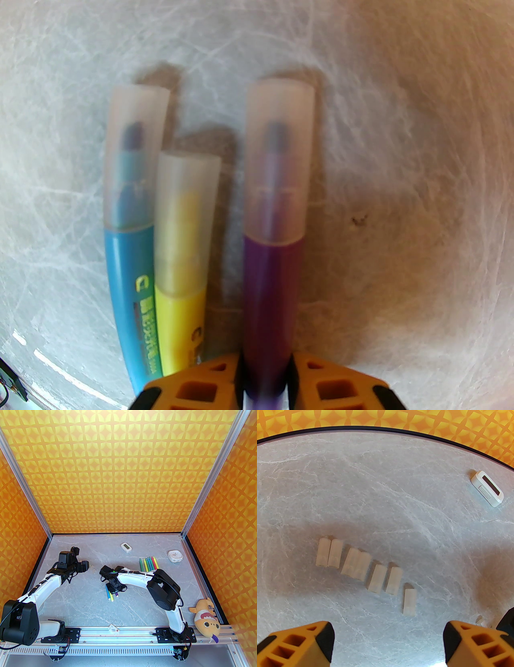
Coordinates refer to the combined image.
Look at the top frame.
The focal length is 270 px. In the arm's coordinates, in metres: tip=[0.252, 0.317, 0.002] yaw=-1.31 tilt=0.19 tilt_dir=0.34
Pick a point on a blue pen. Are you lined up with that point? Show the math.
Blue pen: pixel (129, 280)
Spot straight below the gripper: (265, 354)
Offset right in the image: about -0.038 m
Offset up in the image: about 0.038 m
Image right, in the arm's axes = (cos(yaw), sin(yaw)) = (cos(-1.31), sin(-1.31)) = (0.258, -0.966)
Image up, in the arm's axes = (-sin(yaw), cos(yaw)) = (0.966, 0.258)
Move = offset right * image right + offset up * image up = -0.038 * (0.258, -0.966) + 0.038 * (0.966, 0.258) = (0.027, 0.047) m
Target = tip + move = (0.252, 0.317) + (0.027, 0.047) = (0.279, 0.364) m
Distance to move = sqrt(0.027^2 + 0.047^2) = 0.054 m
Lined up (within 0.02 m)? 0.054 >= 0.02, so no
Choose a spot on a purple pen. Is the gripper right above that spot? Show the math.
Purple pen: pixel (271, 287)
Spot straight below the gripper: (265, 354)
Offset right in the image: about 0.001 m
Offset up in the image: about 0.038 m
Image right, in the arm's axes = (cos(yaw), sin(yaw)) = (cos(-1.31), sin(-1.31)) = (0.258, -0.966)
Image up, in the arm's axes = (-sin(yaw), cos(yaw)) = (0.966, 0.258)
Move = offset right * image right + offset up * image up = 0.001 * (0.258, -0.966) + 0.038 * (0.966, 0.258) = (0.037, 0.009) m
Target = tip + move = (0.252, 0.317) + (0.037, 0.009) = (0.289, 0.326) m
Distance to move = sqrt(0.037^2 + 0.009^2) = 0.038 m
Lined up (within 0.02 m)? 0.038 >= 0.02, so no
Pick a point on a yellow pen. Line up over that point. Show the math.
Yellow pen: pixel (178, 320)
Spot straight below the gripper: (265, 354)
Offset right in the image: about -0.025 m
Offset up in the image: about 0.025 m
Image right, in the arm's axes = (cos(yaw), sin(yaw)) = (cos(-1.31), sin(-1.31)) = (0.258, -0.966)
Image up, in the arm's axes = (-sin(yaw), cos(yaw)) = (0.966, 0.258)
Move = offset right * image right + offset up * image up = -0.025 * (0.258, -0.966) + 0.025 * (0.966, 0.258) = (0.018, 0.031) m
Target = tip + move = (0.252, 0.317) + (0.018, 0.031) = (0.270, 0.348) m
Distance to move = sqrt(0.018^2 + 0.031^2) = 0.036 m
Lined up before moving (within 0.02 m)? 0.036 >= 0.02, so no
